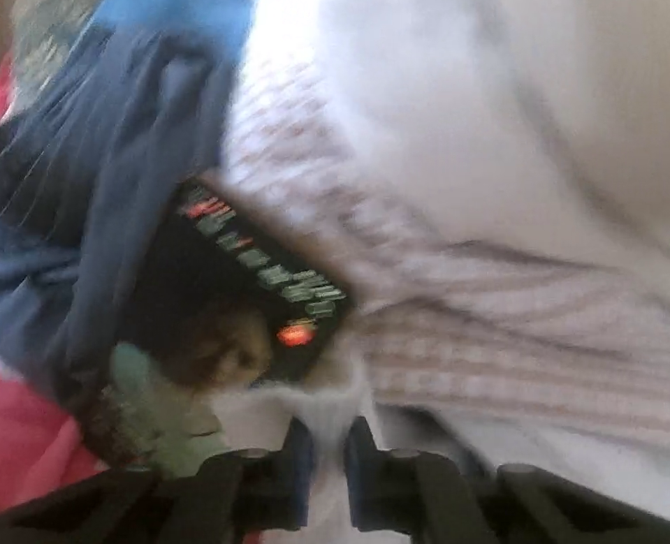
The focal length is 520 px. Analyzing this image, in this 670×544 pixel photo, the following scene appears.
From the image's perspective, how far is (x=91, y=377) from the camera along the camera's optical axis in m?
0.22

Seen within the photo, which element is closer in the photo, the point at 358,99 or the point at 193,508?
the point at 193,508

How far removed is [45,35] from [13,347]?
0.31 metres

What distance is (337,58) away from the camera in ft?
0.67

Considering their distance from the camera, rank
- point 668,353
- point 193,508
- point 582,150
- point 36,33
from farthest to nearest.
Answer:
point 36,33 > point 668,353 > point 582,150 > point 193,508

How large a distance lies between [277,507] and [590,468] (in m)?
0.22

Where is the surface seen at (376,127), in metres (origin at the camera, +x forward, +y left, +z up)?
(0.204, -0.016, 0.058)

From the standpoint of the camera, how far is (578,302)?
0.702 feet

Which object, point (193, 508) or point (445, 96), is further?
point (445, 96)

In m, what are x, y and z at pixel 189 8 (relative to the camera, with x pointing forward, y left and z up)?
(0.326, 0.101, 0.188)

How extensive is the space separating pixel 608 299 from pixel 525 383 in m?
0.06

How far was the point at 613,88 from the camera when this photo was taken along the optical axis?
0.523 feet

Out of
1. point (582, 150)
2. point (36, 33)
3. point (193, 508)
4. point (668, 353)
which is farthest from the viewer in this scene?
point (36, 33)

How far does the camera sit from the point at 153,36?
262 millimetres

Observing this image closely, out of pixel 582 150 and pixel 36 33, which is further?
pixel 36 33

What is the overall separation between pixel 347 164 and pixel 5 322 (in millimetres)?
201

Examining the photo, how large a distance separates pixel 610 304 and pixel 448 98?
0.385 feet

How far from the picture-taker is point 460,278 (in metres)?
0.21

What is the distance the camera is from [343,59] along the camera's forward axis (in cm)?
20.4

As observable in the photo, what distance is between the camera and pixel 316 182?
208 millimetres

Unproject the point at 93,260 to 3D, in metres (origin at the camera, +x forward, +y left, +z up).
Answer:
(0.227, 0.113, 0.007)

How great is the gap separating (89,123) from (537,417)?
0.900 feet

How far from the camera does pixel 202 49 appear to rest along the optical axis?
0.26 metres
